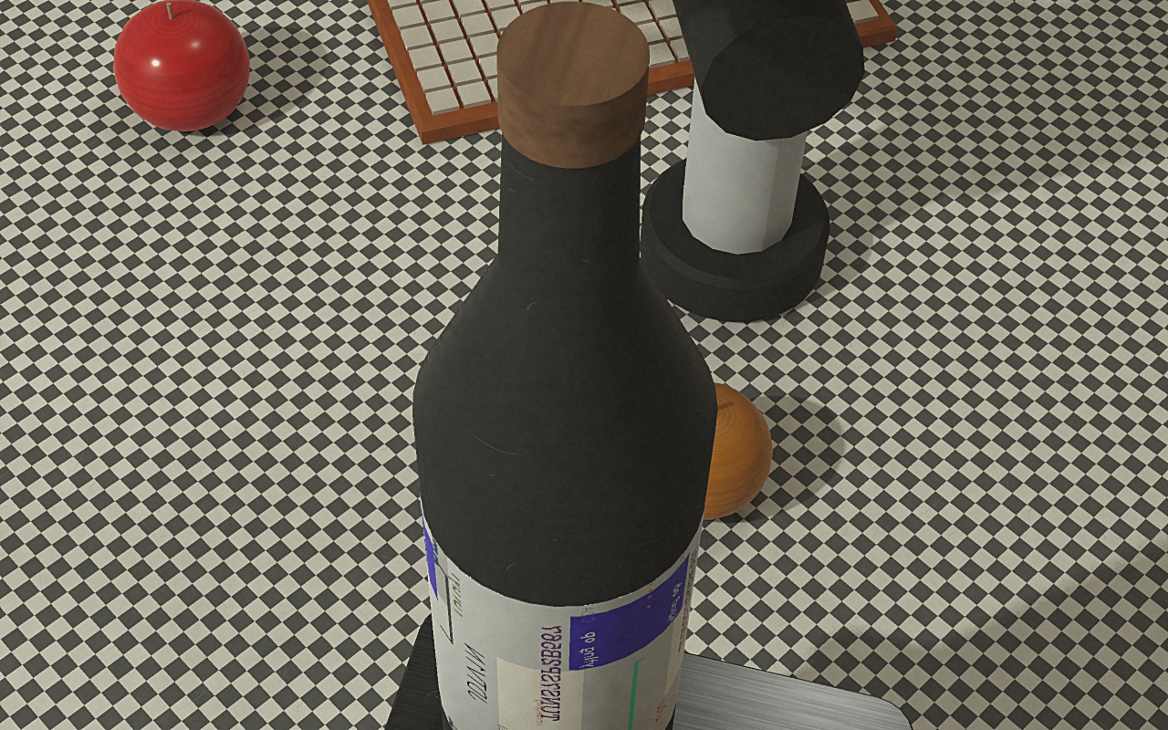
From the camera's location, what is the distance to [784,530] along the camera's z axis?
0.83 metres

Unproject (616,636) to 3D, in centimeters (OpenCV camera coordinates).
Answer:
(0.9, 7.1, 44.8)

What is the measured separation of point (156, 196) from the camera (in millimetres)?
960

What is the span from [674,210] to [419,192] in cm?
15.2

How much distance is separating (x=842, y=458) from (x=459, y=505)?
0.48 meters

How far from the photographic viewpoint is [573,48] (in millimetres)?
334

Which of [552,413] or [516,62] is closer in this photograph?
[516,62]

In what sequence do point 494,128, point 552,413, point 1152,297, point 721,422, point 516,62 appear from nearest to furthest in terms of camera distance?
point 516,62
point 552,413
point 721,422
point 1152,297
point 494,128

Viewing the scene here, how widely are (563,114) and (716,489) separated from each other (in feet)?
1.60

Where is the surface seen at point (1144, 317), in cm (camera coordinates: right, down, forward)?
(30.3, -2.6, 92.3)

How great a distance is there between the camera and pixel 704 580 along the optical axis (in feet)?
2.68

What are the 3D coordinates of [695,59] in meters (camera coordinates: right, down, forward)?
(0.052, -0.141, 0.787)

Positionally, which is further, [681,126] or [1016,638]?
[681,126]

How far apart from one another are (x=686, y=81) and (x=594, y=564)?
2.113 feet

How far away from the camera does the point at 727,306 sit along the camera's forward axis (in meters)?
0.90

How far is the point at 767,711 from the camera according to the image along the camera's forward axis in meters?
0.58

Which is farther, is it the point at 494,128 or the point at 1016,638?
the point at 494,128

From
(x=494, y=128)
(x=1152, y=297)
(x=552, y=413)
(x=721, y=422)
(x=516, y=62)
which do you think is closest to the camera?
(x=516, y=62)

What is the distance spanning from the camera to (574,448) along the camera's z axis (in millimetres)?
390

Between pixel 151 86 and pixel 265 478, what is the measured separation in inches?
9.66

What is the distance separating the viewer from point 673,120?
39.63 inches

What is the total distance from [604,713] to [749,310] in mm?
447

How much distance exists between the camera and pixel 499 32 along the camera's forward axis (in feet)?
3.38
